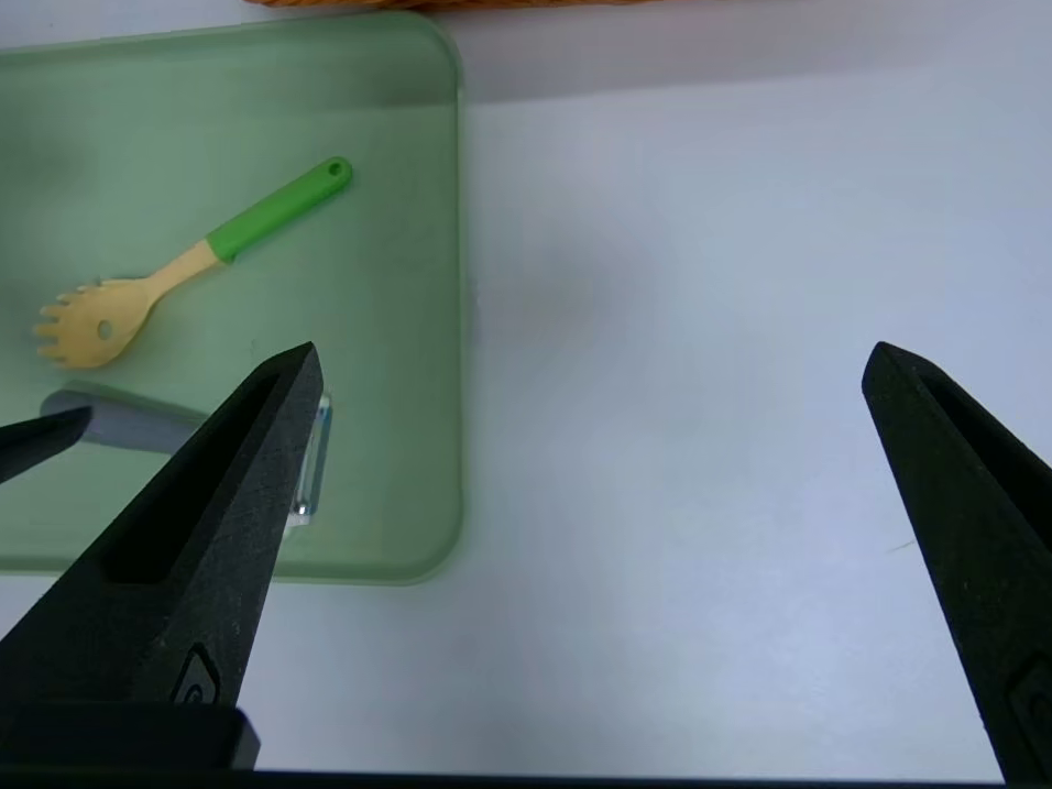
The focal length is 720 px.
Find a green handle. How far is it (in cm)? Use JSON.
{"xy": [325, 179], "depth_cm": 33.6}
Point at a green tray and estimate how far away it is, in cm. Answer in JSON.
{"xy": [113, 141], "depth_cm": 36.5}
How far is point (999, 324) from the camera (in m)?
0.305
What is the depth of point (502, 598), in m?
0.333
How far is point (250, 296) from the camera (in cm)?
35.2
